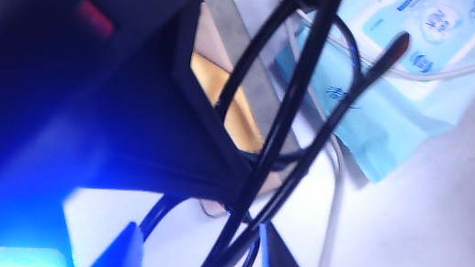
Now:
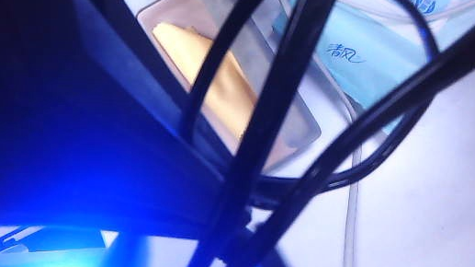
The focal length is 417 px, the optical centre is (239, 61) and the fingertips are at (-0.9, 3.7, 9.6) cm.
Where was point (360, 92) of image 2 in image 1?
[351, 137]
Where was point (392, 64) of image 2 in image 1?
[386, 115]
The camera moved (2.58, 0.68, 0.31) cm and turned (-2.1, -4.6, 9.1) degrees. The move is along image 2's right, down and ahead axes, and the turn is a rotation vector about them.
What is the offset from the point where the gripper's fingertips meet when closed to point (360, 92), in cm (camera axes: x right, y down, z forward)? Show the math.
Match in image 1: (351, 137)
Lens distortion: small
Without the rotation = (351, 137) rotated by (2.1, 4.6, -9.1) degrees = (397, 101)
Shift in x = 397 − 360 = 37 px
Pixels from centre = 397 − 239 = 158 px
Depth = (focal length × move right − pixels from centre × move ahead) / shift = (417 × 2.58 − 158 × 0.31) / 37 = (1075.86 − 48.98) / 37 = 1026.88 / 37 = 27.8 cm
Right of the camera = (x − centre x) × depth / focal length = (360 − 239) × 27.8 / 417 = 8.1 cm
Down from the camera = (y − centre y) × depth / focal length = (92 − 61) × 27.8 / 417 = 2.1 cm
Offset = (right, down, depth) − fingertips = (8.1, 2.1, 27.8) − (-0.9, 3.7, 9.6) = (9.0, -1.6, 18.2) cm
Between the fingers? no
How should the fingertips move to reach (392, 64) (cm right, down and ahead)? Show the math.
Match in image 1: (386, 115)
Lens distortion: small
Without the rotation = (386, 115) rotated by (2.1, 4.6, -9.1) degrees = (430, 74)
Shift in x = 430 − 392 = 38 px
Pixels from centre = 430 − 239 = 191 px
Depth = (focal length × move right − pixels from centre × move ahead) / shift = (417 × 2.58 − 191 × 0.31) / 38 = (1075.86 − 59.21) / 38 = 1016.65 / 38 = 26.8 cm
Right of the camera = (x − centre x) × depth / focal length = (392 − 239) × 26.8 / 417 = 9.8 cm
Down from the camera = (y − centre y) × depth / focal length = (64 − 61) × 26.8 / 417 = 0.2 cm
Offset = (right, down, depth) − fingertips = (9.8, 0.2, 26.8) − (-0.9, 3.7, 9.6) = (10.7, -3.5, 17.2) cm
Between the fingers? no
